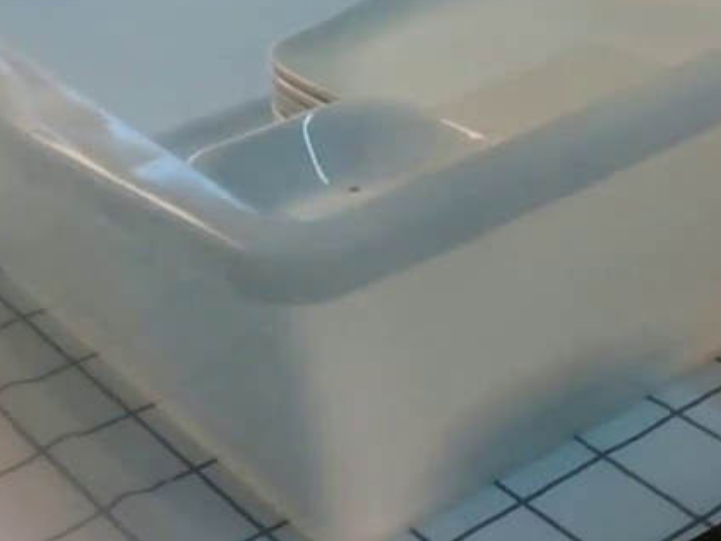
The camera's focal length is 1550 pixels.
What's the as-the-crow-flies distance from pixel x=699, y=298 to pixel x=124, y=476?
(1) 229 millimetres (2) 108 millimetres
1
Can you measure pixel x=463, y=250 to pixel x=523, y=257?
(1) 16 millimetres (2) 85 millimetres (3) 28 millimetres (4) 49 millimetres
3
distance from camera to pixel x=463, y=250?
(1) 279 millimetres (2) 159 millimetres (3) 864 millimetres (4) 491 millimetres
4
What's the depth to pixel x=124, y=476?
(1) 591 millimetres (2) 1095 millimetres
1
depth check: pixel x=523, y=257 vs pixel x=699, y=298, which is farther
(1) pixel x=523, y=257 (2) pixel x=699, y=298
2
